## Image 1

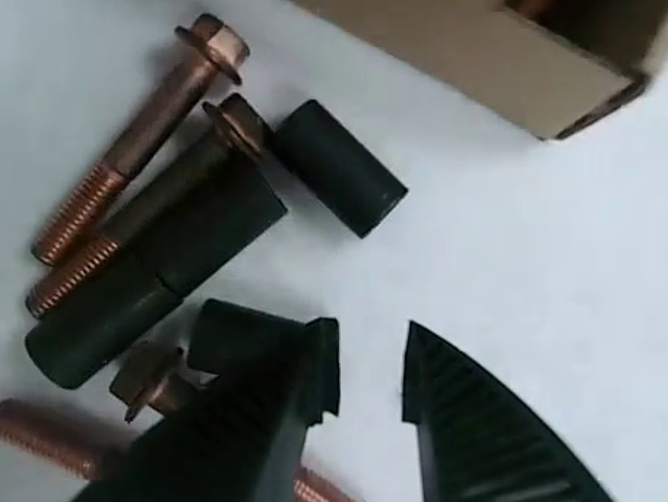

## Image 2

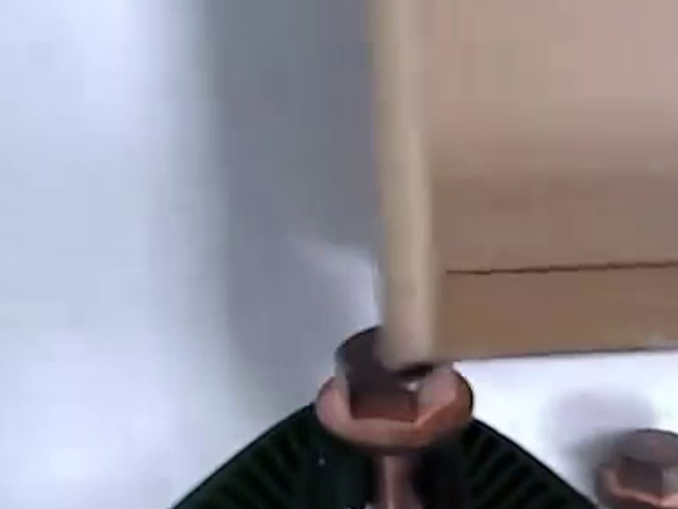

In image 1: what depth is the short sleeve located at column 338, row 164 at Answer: 16 centimeters
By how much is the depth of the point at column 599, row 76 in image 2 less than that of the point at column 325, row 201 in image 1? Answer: 3 centimeters
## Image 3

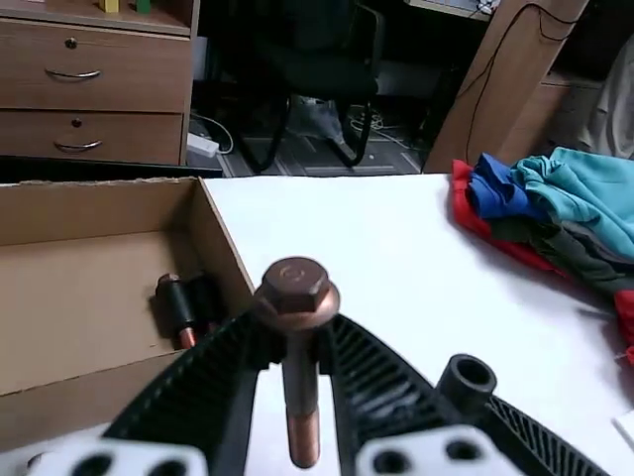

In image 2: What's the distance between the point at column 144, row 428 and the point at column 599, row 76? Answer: 11 centimeters
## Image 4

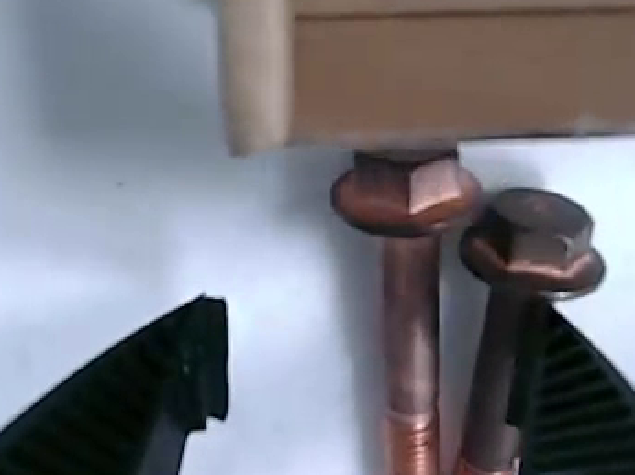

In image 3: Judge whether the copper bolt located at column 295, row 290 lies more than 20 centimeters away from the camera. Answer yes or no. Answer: no
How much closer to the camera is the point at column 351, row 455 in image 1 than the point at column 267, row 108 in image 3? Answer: 193 centimeters
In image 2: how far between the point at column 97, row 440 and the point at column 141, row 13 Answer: 8 centimeters
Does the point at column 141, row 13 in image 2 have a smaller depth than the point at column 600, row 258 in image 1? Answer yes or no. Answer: yes
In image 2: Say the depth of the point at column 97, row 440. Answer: 16 centimeters
